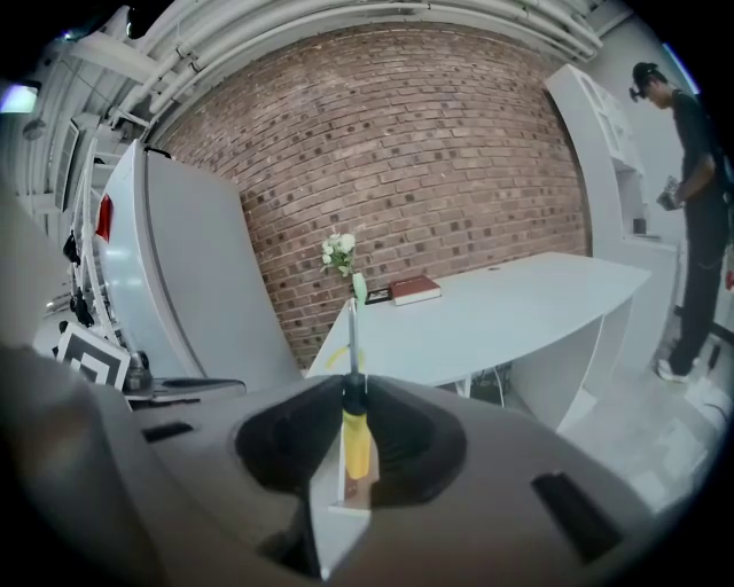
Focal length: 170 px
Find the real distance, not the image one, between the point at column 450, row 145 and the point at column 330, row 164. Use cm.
59.0
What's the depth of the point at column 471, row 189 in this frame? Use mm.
692
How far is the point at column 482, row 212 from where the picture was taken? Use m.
0.717
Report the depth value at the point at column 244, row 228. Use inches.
28.2
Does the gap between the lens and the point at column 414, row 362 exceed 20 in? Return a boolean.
False
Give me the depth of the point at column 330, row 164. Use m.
0.695
